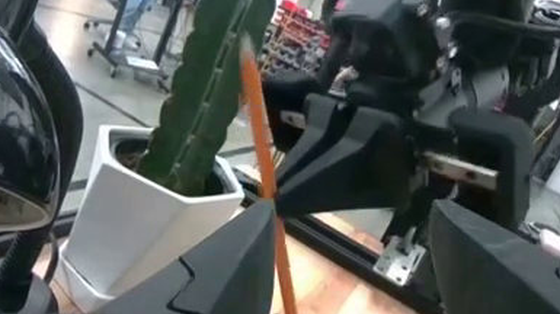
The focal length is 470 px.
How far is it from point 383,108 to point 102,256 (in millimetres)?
278

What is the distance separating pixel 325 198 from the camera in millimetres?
248

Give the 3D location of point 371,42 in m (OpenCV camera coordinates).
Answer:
(0.052, -0.064, 0.261)

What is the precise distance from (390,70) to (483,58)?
73 mm

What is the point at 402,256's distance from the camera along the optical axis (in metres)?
0.710

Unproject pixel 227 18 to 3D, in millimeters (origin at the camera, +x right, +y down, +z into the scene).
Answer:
(-42, -113, 382)

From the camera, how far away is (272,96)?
0.325 meters

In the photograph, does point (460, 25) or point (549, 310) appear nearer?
point (549, 310)

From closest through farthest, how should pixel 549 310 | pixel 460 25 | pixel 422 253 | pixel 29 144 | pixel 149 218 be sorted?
pixel 549 310
pixel 29 144
pixel 460 25
pixel 149 218
pixel 422 253

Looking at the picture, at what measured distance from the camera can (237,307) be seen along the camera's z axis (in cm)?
7.2

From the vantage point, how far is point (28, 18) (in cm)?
22.7

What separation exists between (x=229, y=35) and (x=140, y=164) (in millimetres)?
137

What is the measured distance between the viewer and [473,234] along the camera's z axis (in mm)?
83

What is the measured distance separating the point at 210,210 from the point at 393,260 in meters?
0.406

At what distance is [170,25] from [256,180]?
2.982 m

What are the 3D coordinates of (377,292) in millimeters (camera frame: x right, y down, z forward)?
(141, 195, 678)

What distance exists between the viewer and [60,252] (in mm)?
438

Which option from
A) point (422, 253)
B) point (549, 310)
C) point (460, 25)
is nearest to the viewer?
point (549, 310)

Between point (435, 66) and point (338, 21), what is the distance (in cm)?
6.2

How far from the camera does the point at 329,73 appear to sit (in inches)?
12.03

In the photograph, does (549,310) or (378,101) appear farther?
(378,101)

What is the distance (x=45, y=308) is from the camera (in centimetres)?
37.9

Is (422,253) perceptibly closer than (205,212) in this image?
No
